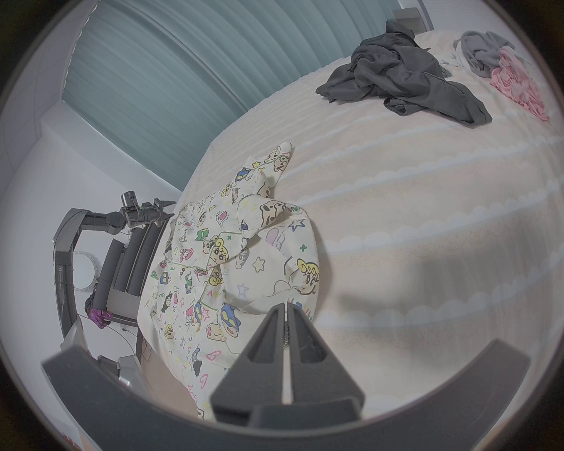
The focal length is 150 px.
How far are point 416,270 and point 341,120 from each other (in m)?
0.308

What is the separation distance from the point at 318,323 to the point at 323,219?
121 millimetres

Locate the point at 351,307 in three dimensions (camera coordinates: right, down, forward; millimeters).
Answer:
(66, 77, 126)

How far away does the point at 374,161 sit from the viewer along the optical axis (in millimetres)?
182

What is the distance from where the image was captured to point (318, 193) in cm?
21.4

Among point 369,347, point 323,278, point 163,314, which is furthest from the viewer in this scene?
point 163,314

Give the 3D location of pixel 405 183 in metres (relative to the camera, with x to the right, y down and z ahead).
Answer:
(0.145, -0.050, 0.145)

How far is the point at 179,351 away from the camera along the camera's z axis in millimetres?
214

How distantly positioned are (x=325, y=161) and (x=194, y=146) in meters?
1.875

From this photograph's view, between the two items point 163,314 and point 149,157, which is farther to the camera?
point 149,157

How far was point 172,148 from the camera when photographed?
1497mm

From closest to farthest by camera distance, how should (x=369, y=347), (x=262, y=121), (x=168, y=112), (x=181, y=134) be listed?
(x=369, y=347) → (x=262, y=121) → (x=168, y=112) → (x=181, y=134)

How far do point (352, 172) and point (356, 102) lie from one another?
9.32 inches

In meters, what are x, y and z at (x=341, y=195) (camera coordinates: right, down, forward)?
(0.078, -0.040, 0.190)

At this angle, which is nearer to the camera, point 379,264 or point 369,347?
point 369,347

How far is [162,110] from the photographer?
3.525 feet

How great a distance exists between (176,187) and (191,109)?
4.422 ft

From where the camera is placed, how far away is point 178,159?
5.426 ft

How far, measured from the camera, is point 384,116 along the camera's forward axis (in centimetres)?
20.7

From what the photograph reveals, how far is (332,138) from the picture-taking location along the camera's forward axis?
0.256m

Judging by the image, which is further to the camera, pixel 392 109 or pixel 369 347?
pixel 392 109

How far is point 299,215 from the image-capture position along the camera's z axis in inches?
8.04

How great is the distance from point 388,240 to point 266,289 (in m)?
0.151
